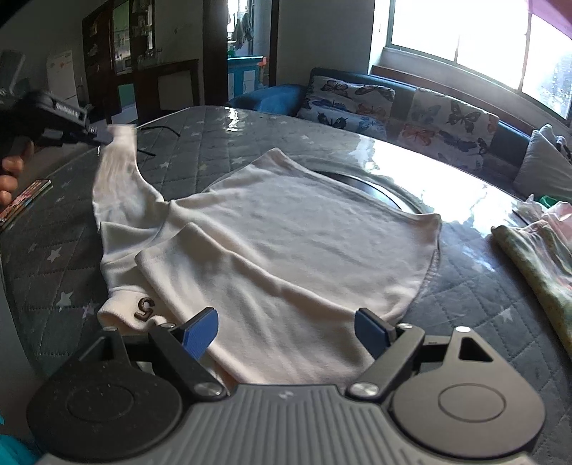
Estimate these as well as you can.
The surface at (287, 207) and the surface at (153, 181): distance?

22.1 cm

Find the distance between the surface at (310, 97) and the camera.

166.8 cm

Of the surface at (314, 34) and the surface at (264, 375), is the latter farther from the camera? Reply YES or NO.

NO

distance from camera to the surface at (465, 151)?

134.3 cm

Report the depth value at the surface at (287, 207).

33.0 cm

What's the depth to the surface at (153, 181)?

37.2 cm

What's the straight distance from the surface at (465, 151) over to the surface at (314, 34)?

143.0 cm

